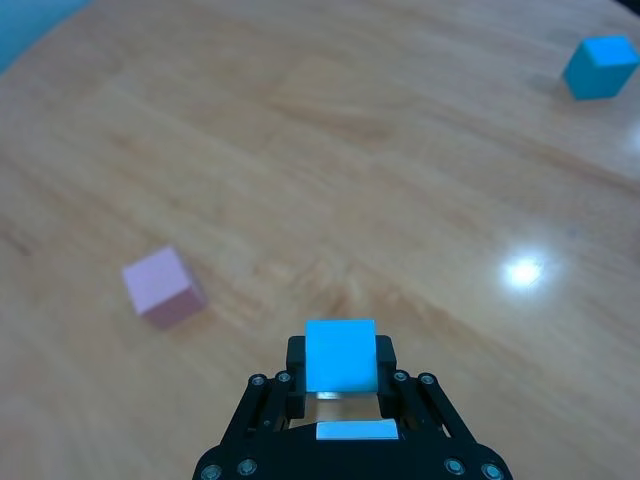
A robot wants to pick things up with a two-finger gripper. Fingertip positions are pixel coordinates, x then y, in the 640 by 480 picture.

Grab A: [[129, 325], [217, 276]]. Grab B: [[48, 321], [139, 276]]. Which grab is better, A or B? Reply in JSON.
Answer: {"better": "A", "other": "finger_hits_object"}

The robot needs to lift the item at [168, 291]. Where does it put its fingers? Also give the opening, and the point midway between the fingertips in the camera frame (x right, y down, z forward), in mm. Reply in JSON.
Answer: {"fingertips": [[129, 317], [213, 272]], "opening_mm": 53, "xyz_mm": [-83, 29, 227]}

